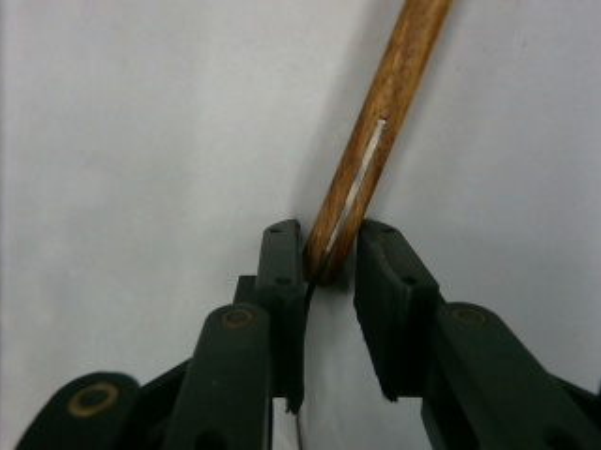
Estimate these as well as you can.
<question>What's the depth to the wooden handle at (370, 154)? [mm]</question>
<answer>90</answer>
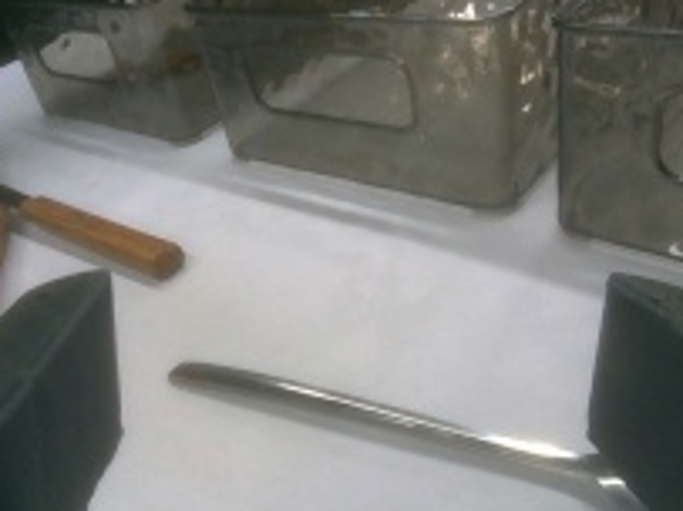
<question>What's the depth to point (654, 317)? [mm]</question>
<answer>91</answer>
